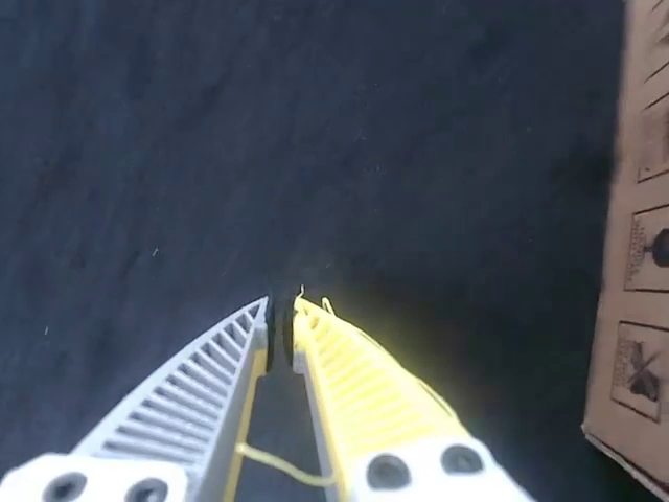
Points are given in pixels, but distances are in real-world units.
Point column 477, row 154 and point column 218, row 157 are 88 millimeters apart.
The real-world distance between point column 180, row 269 and point column 261, row 105 is approximately 64 millimeters.
The camera is separated from point column 477, row 154 by 157 millimeters.
The distance of point column 551, row 470 from point column 360, row 230 is about 95 millimeters.
From where the picture was taken, point column 549, row 137 is about 154 millimeters away.
